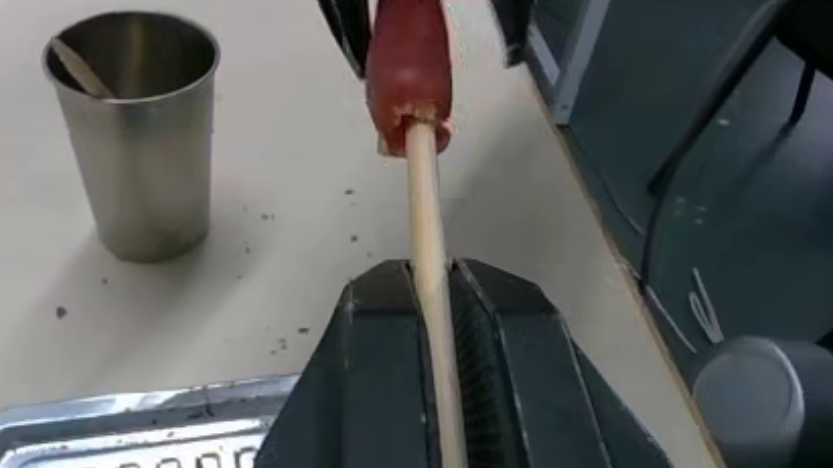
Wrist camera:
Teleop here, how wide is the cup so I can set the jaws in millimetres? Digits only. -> 52
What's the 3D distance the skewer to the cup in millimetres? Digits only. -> 197
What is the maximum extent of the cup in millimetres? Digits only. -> 92
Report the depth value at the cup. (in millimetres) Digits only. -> 269
